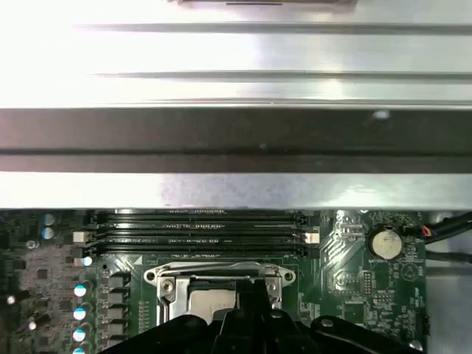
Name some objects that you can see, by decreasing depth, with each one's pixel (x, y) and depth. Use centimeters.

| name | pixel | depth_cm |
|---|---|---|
| black cable | [460, 257] | 21.7 |
| black cable | [450, 227] | 21.0 |
| black RAM slot | [217, 233] | 19.9 |
| black RAM slot | [195, 240] | 19.9 |
| green motherboard | [82, 272] | 19.8 |
| black RAM slot | [101, 248] | 19.6 |
| black RAM slot | [227, 216] | 19.5 |
| silver cylindrical capacitor | [49, 219] | 19.3 |
| silver cylindrical capacitor | [48, 233] | 19.1 |
| silver cylindrical capacitor | [34, 324] | 19.0 |
| silver cylindrical capacitor | [82, 289] | 19.0 |
| silver cylindrical capacitor | [84, 310] | 18.9 |
| silver cylindrical capacitor | [82, 333] | 18.8 |
| silver cylindrical capacitor | [12, 299] | 18.6 |

